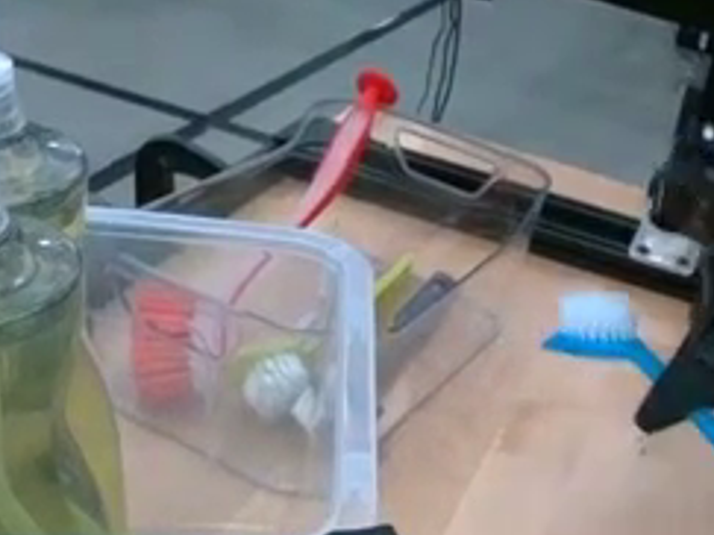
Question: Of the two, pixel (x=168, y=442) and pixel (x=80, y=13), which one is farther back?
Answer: Pixel (x=80, y=13), it's more distant.

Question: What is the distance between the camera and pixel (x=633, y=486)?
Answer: It's roughly 19.8 in from the lens.

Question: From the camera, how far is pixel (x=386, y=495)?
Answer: 19.1 in or so.

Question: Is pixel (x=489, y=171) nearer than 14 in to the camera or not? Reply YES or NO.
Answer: NO

